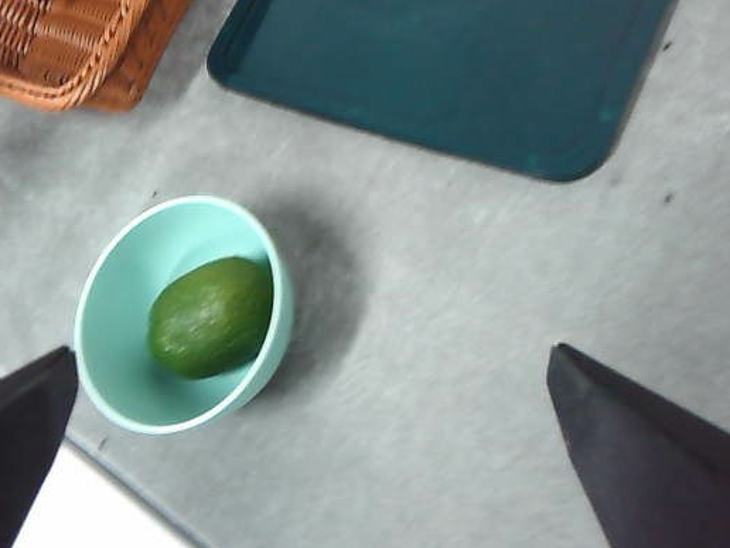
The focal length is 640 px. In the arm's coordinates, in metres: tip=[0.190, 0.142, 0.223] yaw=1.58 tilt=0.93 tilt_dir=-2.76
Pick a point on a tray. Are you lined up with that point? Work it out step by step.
Tray: pixel (457, 23)
Going straight down, the gripper lands at: (508, 466)
Error right in the picture ~ 0.005 m (measured in the arm's xy plane; from this camera angle, the point appears left of the landing spot)
Error up in the picture ~ 0.242 m
Picture right, in the arm's axes = (cos(yaw), sin(yaw)) = (cos(1.58), sin(1.58)) = (-0.009, 1.000)
Picture up, in the arm's axes = (-sin(yaw), cos(yaw)) = (-1.000, -0.009)
Move = error right * picture right + error up * picture up = 0.005 * (-0.009, 1.000) + 0.242 * (-1.000, -0.009) = (-0.242, 0.003) m
New position = tip + move = (0.190, 0.142) + (-0.242, 0.003) = (-0.052, 0.145) m
Distance to move = sqrt((-0.242)**2 + 0.003**2) = 0.242 m
Lined up (within 0.02 m)? 0.242 >= 0.02, so no
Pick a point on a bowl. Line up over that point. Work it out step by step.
Bowl: pixel (125, 327)
Going straight down, the gripper lands at: (508, 466)
Error right in the picture ~ -0.190 m
Error up in the picture ~ 0.074 m
Picture right, in the arm's axes = (cos(yaw), sin(yaw)) = (cos(1.58), sin(1.58)) = (-0.009, 1.000)
Picture up, in the arm's axes = (-sin(yaw), cos(yaw)) = (-1.000, -0.009)
Move = error right * picture right + error up * picture up = -0.190 * (-0.009, 1.000) + 0.074 * (-1.000, -0.009) = (-0.072, -0.191) m
New position = tip + move = (0.190, 0.142) + (-0.072, -0.191) = (0.118, -0.049) m
Distance to move = sqrt((-0.072)**2 + (-0.191)**2) = 0.204 m
Lined up before the move (within 0.02 m)? 0.204 >= 0.02, so no
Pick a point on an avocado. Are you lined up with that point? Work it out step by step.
Avocado: pixel (212, 317)
Going straight down, the gripper lands at: (508, 466)
Error right in the picture ~ -0.129 m
Error up in the picture ~ 0.070 m
Picture right, in the arm's axes = (cos(yaw), sin(yaw)) = (cos(1.58), sin(1.58)) = (-0.009, 1.000)
Picture up, in the arm's axes = (-sin(yaw), cos(yaw)) = (-1.000, -0.009)
Move = error right * picture right + error up * picture up = -0.129 * (-0.009, 1.000) + 0.070 * (-1.000, -0.009) = (-0.069, -0.130) m
New position = tip + move = (0.190, 0.142) + (-0.069, -0.130) = (0.121, 0.012) m
Distance to move = sqrt((-0.069)**2 + (-0.130)**2) = 0.147 m
Lined up (within 0.02 m)? 0.147 >= 0.02, so no
